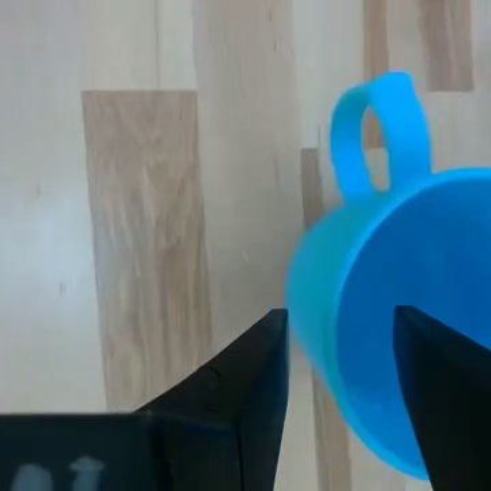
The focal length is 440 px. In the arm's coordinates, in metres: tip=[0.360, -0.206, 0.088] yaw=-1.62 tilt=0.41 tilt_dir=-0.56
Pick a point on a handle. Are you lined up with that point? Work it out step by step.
Handle: pixel (386, 94)
Spot straight below the gripper: (279, 293)
Offset right in the image: about 0.016 m
Offset up in the image: about 0.062 m
Image right, in the arm's axes = (cos(yaw), sin(yaw)) = (cos(-1.62), sin(-1.62)) = (-0.049, -0.999)
Image up, in the arm's axes = (-sin(yaw), cos(yaw)) = (0.999, -0.049)
Move = offset right * image right + offset up * image up = 0.016 * (-0.049, -0.999) + 0.062 * (0.999, -0.049) = (0.061, -0.019) m
New position = tip + move = (0.360, -0.206) + (0.061, -0.019) = (0.421, -0.225) m
Length of the move = sqrt(0.061^2 + (-0.019)^2) = 0.064 m
Lined up (within 0.02 m)? 0.064 >= 0.02, so no
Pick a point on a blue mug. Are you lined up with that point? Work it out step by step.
Blue mug: pixel (465, 246)
Spot straight below the gripper: (279, 293)
Offset right in the image: about 0.059 m
Offset up in the image: about 0.021 m
Image right, in the arm's axes = (cos(yaw), sin(yaw)) = (cos(-1.62), sin(-1.62)) = (-0.049, -0.999)
Image up, in the arm's axes = (-sin(yaw), cos(yaw)) = (0.999, -0.049)
Move = offset right * image right + offset up * image up = 0.059 * (-0.049, -0.999) + 0.021 * (0.999, -0.049) = (0.018, -0.060) m
New position = tip + move = (0.360, -0.206) + (0.018, -0.060) = (0.378, -0.266) m
Length of the move = sqrt(0.018^2 + (-0.060)^2) = 0.063 m
Lined up (within 0.02 m)? 0.063 >= 0.02, so no
